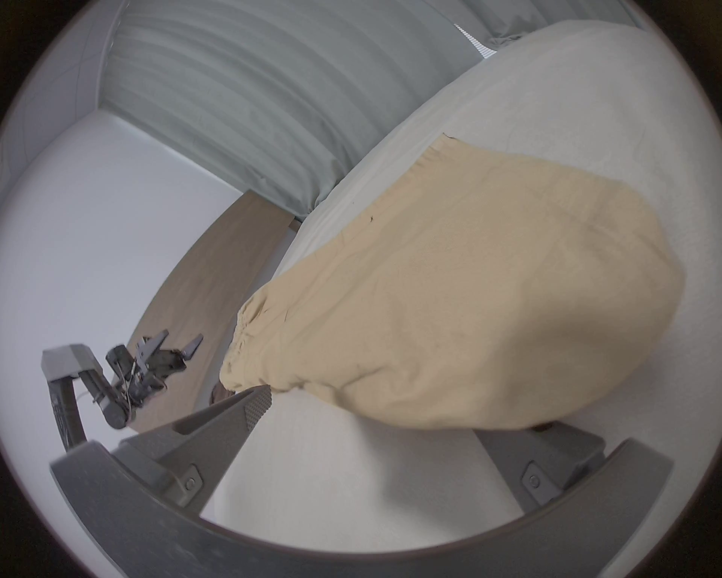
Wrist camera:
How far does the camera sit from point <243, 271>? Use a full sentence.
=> Point <243, 271> is at a depth of 38.2 in.
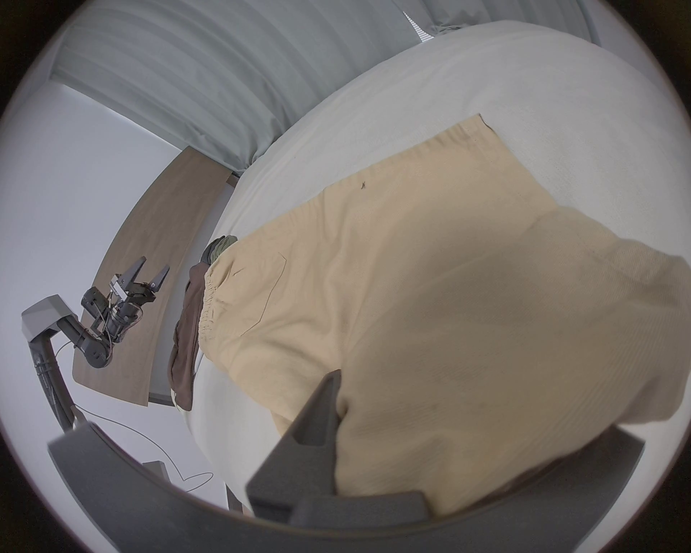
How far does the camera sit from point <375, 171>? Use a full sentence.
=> Point <375, 171> is at a depth of 6.7 in.
